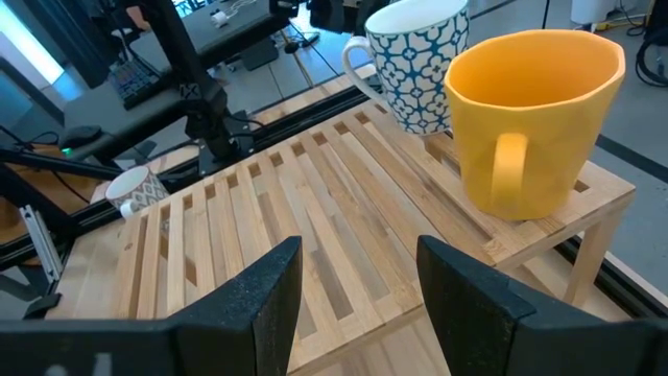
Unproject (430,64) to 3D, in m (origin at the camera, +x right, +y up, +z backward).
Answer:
(0.081, 0.102, -0.275)

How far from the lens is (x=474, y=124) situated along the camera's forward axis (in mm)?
189

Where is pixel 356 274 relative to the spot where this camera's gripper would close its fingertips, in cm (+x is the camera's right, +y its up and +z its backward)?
(0.8, -4.2, -13.4)

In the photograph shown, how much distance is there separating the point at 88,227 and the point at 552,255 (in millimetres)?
842

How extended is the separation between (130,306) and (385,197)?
23.5cm

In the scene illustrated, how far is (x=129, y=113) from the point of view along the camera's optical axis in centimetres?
97.8

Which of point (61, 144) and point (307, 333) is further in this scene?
point (61, 144)

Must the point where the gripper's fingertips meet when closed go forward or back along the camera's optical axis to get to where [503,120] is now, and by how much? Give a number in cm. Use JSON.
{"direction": "forward", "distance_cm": 6.5}

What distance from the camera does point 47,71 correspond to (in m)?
3.30

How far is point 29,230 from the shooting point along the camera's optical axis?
24.24 inches

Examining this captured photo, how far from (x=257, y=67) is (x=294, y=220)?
3408 mm

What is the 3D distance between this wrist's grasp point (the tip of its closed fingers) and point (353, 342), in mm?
132

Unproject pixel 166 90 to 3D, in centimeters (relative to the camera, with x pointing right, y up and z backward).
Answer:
(-50.3, 30.4, -102.7)

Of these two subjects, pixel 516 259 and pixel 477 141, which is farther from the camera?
pixel 516 259

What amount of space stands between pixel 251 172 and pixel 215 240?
0.318 ft

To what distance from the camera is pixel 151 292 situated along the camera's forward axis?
11.33 inches

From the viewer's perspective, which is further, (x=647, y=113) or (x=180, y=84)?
(x=647, y=113)

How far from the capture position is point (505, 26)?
2580 mm

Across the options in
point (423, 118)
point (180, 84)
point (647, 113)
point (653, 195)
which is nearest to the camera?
point (423, 118)

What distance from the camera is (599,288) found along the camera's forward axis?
34.0 centimetres

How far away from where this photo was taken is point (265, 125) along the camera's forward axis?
30.58 inches

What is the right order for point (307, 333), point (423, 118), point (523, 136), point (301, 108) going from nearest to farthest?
point (523, 136), point (307, 333), point (423, 118), point (301, 108)

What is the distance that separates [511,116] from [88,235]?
32.58 inches

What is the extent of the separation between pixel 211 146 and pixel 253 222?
436 millimetres

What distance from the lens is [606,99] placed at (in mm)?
168

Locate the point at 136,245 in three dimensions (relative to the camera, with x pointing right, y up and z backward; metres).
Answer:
(-0.199, -0.057, -0.342)

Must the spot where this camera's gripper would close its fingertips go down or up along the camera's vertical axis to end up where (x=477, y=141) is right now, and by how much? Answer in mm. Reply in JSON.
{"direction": "up", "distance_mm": 47}
